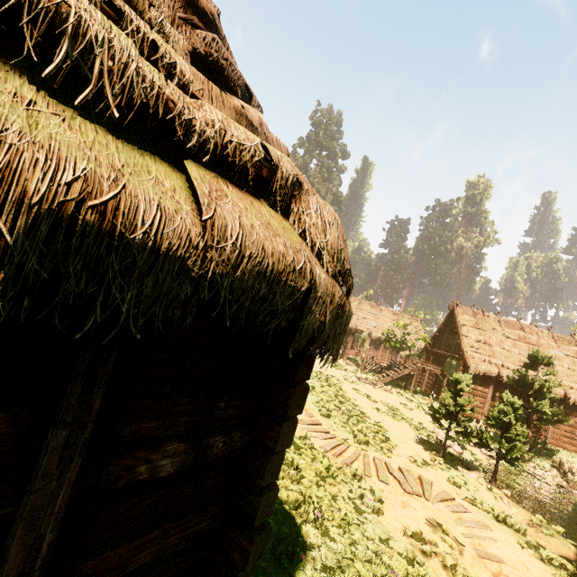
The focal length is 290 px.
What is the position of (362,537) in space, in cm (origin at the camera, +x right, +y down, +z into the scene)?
(146, 491, 568)

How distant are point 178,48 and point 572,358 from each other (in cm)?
2940

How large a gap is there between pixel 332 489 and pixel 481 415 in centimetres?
1771

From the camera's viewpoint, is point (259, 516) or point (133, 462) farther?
point (259, 516)

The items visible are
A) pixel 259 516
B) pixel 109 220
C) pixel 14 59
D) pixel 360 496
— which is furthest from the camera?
pixel 360 496

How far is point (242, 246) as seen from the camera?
150cm

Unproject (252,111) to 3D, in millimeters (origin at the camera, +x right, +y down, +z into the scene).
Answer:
(-360, -1793, 2920)

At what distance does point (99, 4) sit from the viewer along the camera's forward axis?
156cm

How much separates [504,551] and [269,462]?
8.62m

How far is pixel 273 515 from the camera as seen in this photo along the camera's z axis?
5.32 m

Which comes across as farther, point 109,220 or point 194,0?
point 194,0

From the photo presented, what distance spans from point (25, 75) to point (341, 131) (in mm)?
81330

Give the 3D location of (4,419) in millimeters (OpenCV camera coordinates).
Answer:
(-1419, 656, 1443)

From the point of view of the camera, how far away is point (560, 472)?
16078 mm

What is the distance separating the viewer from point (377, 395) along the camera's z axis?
18203mm

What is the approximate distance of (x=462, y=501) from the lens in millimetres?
9047

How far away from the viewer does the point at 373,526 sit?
6.09 m

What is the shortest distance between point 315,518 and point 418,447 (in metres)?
8.93

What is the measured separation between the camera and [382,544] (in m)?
5.68

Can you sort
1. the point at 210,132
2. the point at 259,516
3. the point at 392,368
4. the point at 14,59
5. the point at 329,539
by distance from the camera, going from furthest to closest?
the point at 392,368
the point at 329,539
the point at 259,516
the point at 210,132
the point at 14,59

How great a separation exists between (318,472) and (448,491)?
5146 mm

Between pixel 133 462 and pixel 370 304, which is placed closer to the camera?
pixel 133 462

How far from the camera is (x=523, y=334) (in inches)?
877
